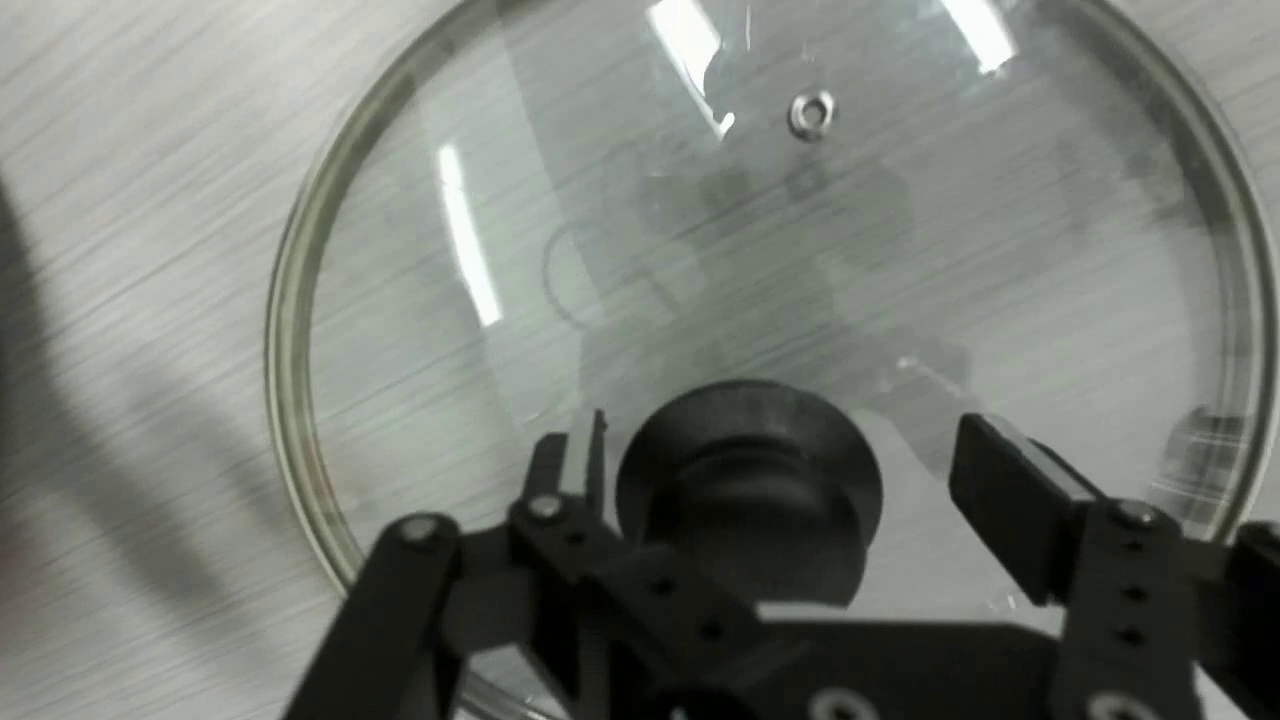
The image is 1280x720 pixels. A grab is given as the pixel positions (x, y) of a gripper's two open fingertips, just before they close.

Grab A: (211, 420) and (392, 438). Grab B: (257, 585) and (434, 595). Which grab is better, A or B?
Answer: A

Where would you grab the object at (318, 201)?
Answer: [[239, 363], [348, 378]]

